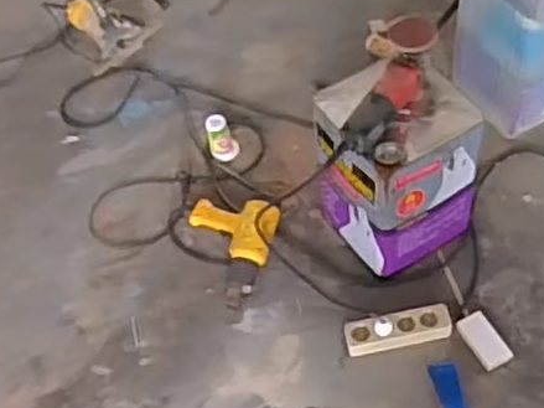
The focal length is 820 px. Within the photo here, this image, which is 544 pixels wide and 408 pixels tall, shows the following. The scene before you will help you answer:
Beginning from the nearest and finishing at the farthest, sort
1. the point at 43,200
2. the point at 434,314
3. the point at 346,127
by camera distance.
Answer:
the point at 346,127 → the point at 434,314 → the point at 43,200

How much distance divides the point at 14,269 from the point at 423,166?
88.8cm

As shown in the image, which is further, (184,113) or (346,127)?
(184,113)

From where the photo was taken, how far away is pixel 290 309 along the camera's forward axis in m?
1.613

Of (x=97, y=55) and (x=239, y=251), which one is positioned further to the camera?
(x=97, y=55)

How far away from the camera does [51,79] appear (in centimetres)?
208.6

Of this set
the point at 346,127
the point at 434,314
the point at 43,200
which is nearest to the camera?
the point at 346,127

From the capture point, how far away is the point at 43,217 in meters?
1.848

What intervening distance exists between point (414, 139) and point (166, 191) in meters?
0.617

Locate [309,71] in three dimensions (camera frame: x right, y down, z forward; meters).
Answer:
(0.100, -0.331, 2.058)

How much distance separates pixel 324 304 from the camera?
5.261 ft

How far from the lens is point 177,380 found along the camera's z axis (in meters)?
1.570

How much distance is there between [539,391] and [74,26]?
4.708ft

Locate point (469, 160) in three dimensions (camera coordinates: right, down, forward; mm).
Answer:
(363, -80, 1462)

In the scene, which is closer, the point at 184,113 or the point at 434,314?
the point at 434,314

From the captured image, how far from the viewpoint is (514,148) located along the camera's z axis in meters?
1.786

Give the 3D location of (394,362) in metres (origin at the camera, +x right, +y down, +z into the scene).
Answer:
(0.232, 0.296, 1.501)

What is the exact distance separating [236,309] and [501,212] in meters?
0.600

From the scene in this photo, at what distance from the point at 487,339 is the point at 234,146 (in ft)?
2.367

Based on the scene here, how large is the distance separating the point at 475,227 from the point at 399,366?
0.368 m

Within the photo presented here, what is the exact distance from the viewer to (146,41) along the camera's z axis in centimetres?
218.8

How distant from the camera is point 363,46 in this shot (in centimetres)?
204.4

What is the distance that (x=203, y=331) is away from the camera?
63.26 inches
